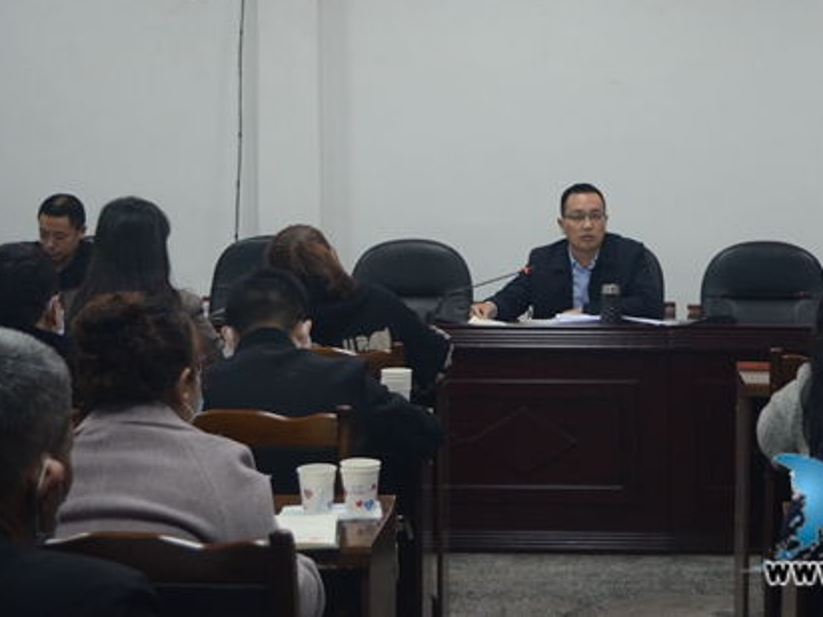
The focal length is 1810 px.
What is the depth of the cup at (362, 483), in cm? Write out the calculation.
Opposite edges: (360, 457), (360, 514)
Physical size ≈ 10.6 cm
Apparent size = 514 − 457 = 57 px
Distance from the camera = focal length × physical size ÷ apparent size = 1810 × 10.6 ÷ 57 = 336.6 cm
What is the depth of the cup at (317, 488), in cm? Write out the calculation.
Opposite edges: (317, 463), (317, 513)
Physical size ≈ 9.4 cm
Apparent size = 513 − 463 = 50 px
Distance from the camera = focal length × physical size ÷ apparent size = 1810 × 9.4 ÷ 50 = 340.3 cm
